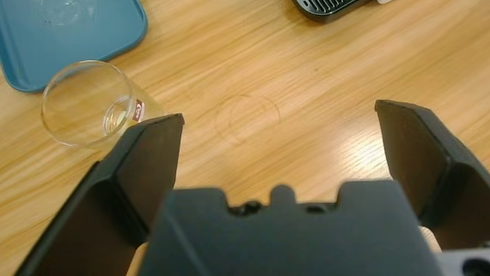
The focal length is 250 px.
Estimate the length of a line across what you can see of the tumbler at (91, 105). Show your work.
Physical size ≈ 7.9 cm
Edge pixels: (49, 133), (131, 80)
Apparent size = √((131 - 49)² + (133 - 80)²) = 98 px
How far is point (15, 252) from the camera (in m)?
0.256
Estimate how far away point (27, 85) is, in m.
0.288
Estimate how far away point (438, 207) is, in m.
0.081
